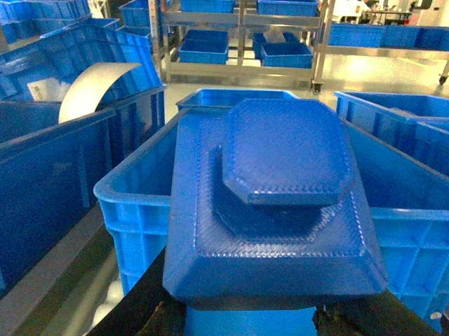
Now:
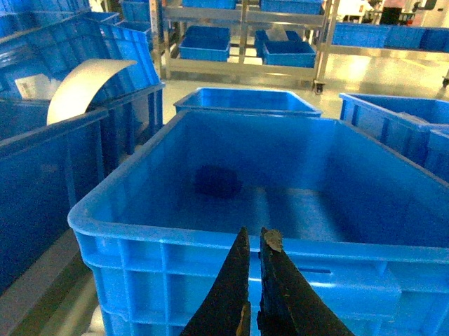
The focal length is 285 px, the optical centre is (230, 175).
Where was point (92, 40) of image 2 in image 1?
[99, 45]
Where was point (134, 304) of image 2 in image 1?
[149, 265]
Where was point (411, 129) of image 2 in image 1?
[400, 122]
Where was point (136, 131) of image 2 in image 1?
[140, 131]
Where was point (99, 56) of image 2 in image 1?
[106, 60]
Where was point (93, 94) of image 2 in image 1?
[102, 94]
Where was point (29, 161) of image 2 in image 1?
[48, 154]
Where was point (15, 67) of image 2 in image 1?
[28, 72]
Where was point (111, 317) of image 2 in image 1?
[128, 278]
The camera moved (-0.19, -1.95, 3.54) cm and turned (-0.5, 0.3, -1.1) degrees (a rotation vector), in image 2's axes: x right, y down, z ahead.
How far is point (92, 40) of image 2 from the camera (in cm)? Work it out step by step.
Match in image 1: (99, 45)
Lens distortion: small
With the camera's turn undone = (99, 45) rotated by (0.5, -0.3, 1.1) degrees = (99, 39)
Shift in x = 99 - 92 = 7 px, too small to triangulate
Depth by eye ≈ 56.8 cm
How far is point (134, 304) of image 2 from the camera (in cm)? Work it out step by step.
Match in image 1: (149, 265)
Lens distortion: small
With the camera's turn undone = (149, 265) rotated by (0.5, -0.3, 1.1) degrees = (146, 261)
Shift in y = 261 - 304 = -43 px
Pixels from centre = 261 - 175 = 86 px
Depth = (focal length × move down - pixels from centre × move ahead) / shift = (285 × (-1.95) - 86 × 3.54) / (-43) = (-555.75 - 304.44) / (-43) = -860.19 / (-43) = 20.0 cm
